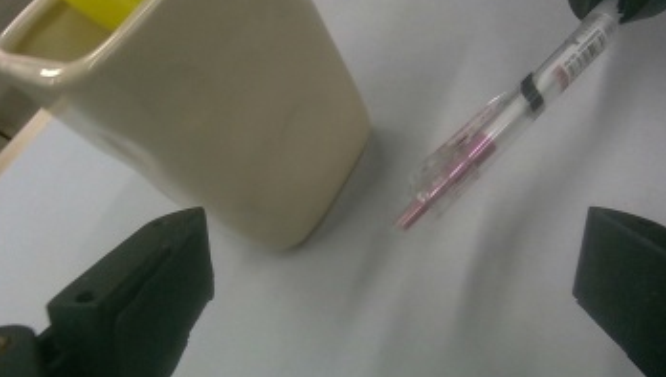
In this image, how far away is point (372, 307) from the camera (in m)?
0.155

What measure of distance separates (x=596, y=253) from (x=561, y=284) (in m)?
0.057

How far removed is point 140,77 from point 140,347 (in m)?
0.067

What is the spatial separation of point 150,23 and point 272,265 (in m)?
0.112

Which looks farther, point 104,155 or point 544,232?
point 104,155

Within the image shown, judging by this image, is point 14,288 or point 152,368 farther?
point 14,288

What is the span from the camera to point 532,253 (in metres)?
0.141

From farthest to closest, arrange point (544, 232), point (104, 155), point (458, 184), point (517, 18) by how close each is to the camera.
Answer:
point (104, 155)
point (517, 18)
point (544, 232)
point (458, 184)

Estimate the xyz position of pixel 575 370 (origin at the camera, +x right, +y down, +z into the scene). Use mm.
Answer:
(72, 54, 118)

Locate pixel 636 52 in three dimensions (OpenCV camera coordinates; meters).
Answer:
(0.126, -0.056, 0.167)

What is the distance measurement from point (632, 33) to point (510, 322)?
0.448ft

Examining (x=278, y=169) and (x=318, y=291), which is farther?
(x=318, y=291)

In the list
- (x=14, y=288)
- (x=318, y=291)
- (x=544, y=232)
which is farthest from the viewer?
(x=14, y=288)

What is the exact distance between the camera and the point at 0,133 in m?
1.246

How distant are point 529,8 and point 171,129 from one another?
184 mm

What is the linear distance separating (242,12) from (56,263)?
21.1cm

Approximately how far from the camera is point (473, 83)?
194mm

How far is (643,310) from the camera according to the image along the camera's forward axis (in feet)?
0.232

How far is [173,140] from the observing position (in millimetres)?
119

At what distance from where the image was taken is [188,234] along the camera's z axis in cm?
8.4

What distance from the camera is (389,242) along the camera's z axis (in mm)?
167

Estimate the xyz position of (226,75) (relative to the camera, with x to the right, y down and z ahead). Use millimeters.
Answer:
(-30, -32, 122)

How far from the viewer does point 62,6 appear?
0.495 feet
